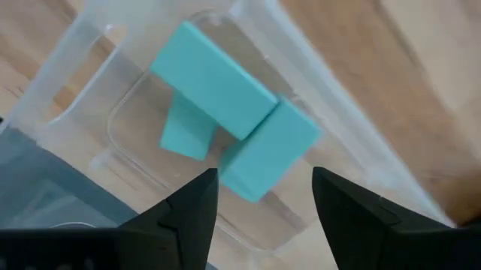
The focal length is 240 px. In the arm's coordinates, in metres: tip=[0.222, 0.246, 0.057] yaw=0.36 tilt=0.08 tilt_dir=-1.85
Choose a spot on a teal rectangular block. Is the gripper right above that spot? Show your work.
Teal rectangular block: pixel (256, 161)
Going straight down, the gripper lands at: (267, 145)
Gap right in the picture ≈ -0.006 m
Gap up in the picture ≈ -0.010 m
Picture right, in the arm's axes = (cos(yaw), sin(yaw)) = (cos(0.36), sin(0.36)) = (0.936, 0.352)
Picture up, in the arm's axes = (-sin(yaw), cos(yaw)) = (-0.352, 0.936)
Move = gap right × picture right + gap up × picture up = -0.006 × (0.936, 0.352) + (-0.010) × (-0.352, 0.936) = (-0.002, -0.011) m
Goal = tip + move = (0.222, 0.246) + (-0.002, -0.011) = (0.220, 0.235) m
Distance to move = √((-0.002)² + (-0.011)²) = 0.011 m
Lined up (within 0.02 m)? 0.011 < 0.02, so yes
